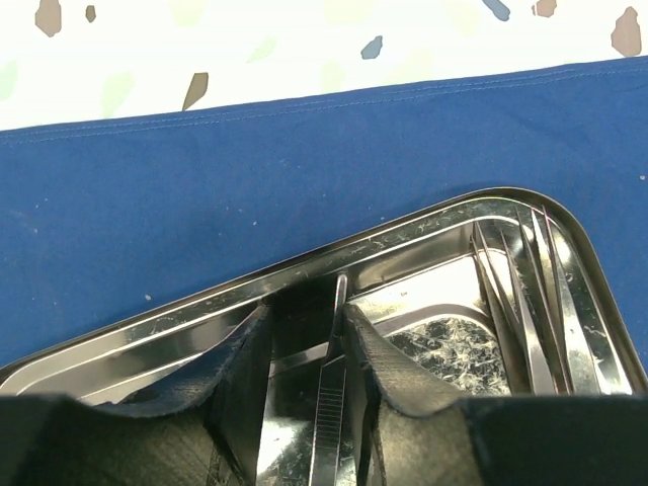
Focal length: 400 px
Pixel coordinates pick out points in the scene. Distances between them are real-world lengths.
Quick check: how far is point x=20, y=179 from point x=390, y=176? Estimated: 5.9 in.
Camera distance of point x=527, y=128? 5.9 in or so.
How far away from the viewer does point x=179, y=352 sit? Close to 5.8 in.
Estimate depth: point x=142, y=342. 5.8 in.
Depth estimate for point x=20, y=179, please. Somewhere near 6.2 in.
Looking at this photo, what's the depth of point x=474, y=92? Point x=474, y=92 sits about 5.9 in away.
